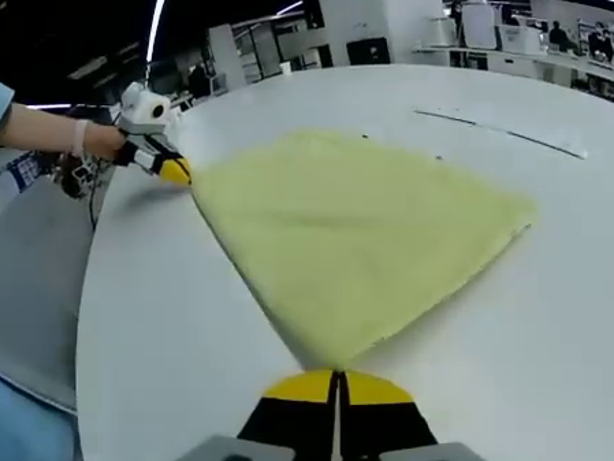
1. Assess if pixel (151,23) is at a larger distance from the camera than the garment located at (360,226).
Yes
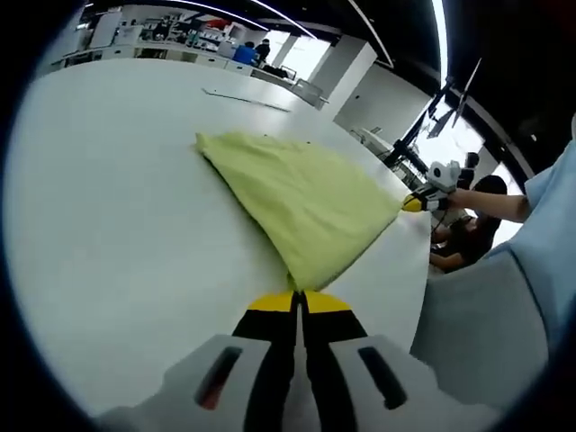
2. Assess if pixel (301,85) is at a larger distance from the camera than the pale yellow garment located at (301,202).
Yes
